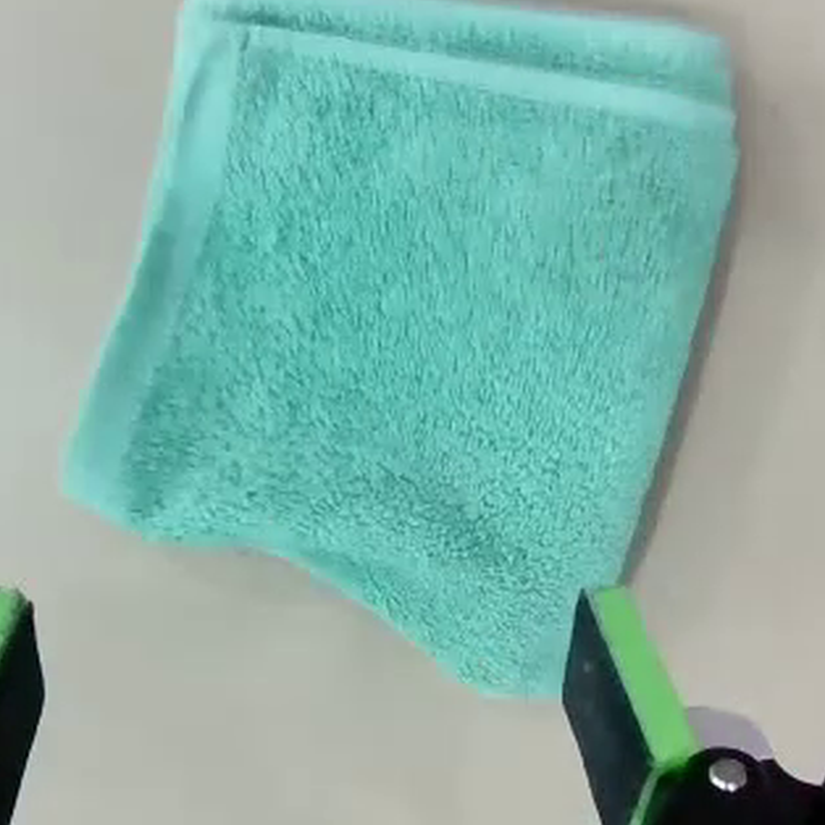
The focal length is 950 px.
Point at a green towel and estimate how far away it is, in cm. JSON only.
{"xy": [419, 321], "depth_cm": 27.0}
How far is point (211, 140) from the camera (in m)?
0.293
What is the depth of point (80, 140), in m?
0.346
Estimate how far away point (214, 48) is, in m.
0.289
